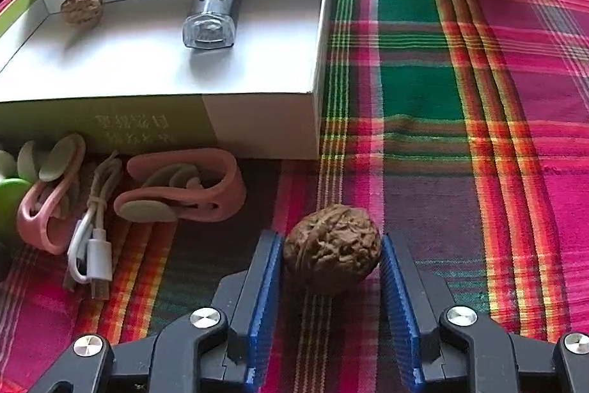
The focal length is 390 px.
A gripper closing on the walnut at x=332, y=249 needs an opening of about 3.0 centimetres.
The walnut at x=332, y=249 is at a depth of 10.7 centimetres.
